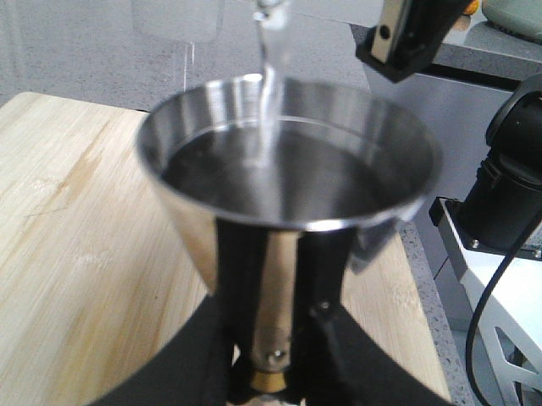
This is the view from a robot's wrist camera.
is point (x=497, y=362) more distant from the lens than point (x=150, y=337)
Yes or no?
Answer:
yes
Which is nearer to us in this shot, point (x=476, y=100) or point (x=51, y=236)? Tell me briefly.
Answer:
Looks like point (x=51, y=236).
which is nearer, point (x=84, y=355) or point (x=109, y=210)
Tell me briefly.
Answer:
Point (x=84, y=355), by the look of it.
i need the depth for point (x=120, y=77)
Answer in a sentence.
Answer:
The camera is 408 mm from point (x=120, y=77).
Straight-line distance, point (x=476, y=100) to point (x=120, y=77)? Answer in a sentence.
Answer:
It's about 674 mm.
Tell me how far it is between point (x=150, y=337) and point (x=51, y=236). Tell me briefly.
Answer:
Roughly 80 mm in a straight line.
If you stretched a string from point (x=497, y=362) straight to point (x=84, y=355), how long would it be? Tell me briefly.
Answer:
Roughly 402 mm.
